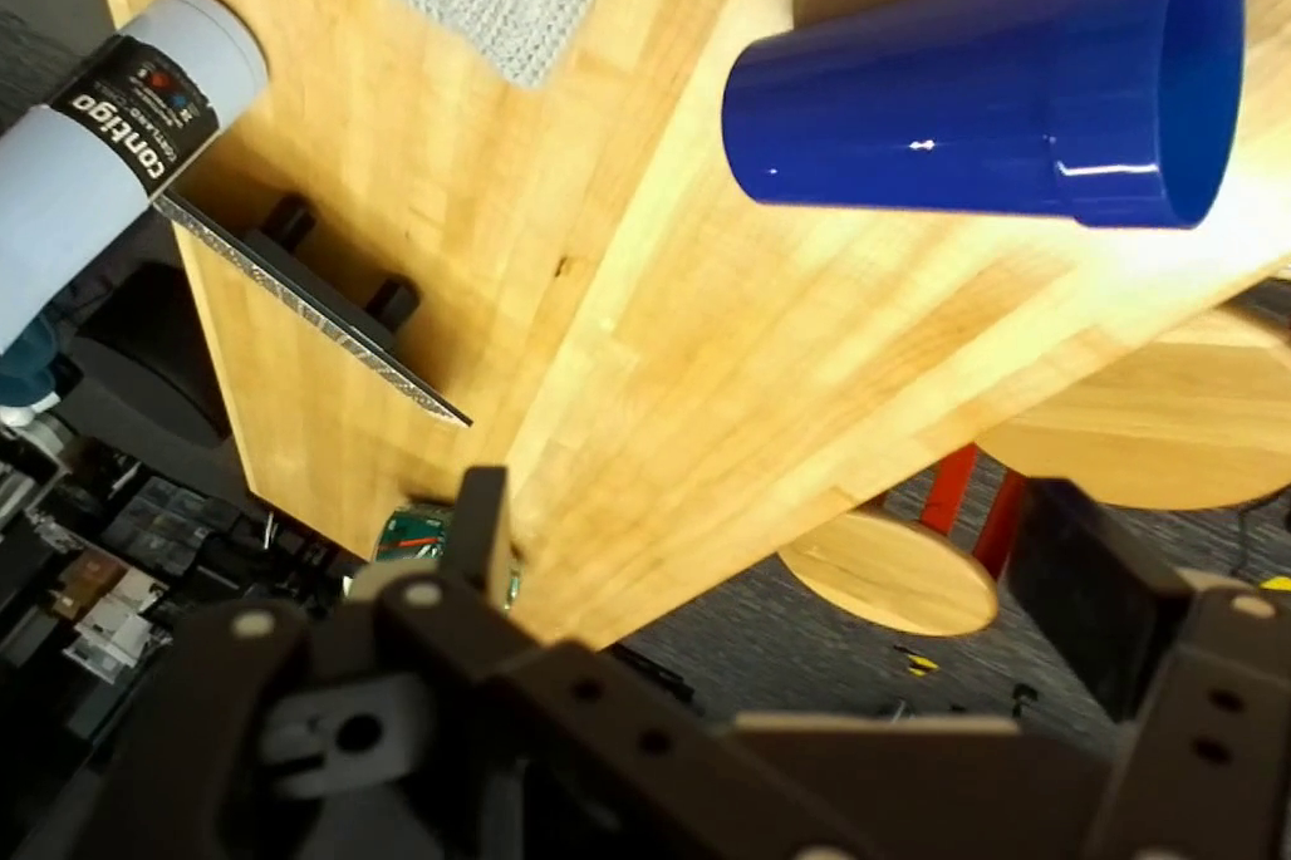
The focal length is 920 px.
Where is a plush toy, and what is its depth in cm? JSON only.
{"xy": [513, 6], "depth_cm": 39.5}
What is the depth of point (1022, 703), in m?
2.982
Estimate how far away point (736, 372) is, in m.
0.581
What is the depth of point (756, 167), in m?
0.349
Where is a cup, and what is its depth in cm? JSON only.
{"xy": [947, 107], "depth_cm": 27.6}
